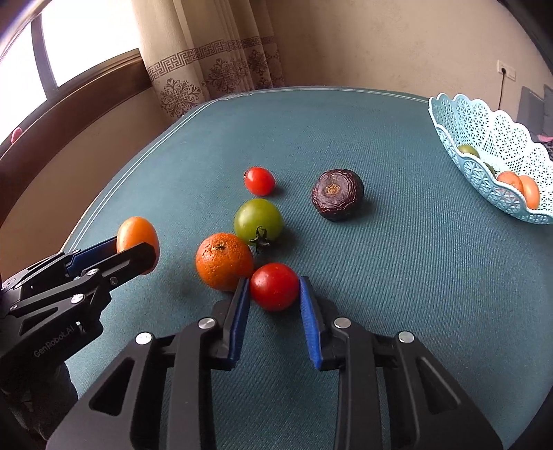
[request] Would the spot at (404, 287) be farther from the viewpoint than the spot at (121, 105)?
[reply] Nope.
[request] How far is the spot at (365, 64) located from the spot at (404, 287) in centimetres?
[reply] 137.9 centimetres.
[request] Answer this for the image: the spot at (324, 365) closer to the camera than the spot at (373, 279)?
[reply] Yep.
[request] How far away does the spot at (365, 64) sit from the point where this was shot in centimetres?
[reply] 90.9 centimetres.
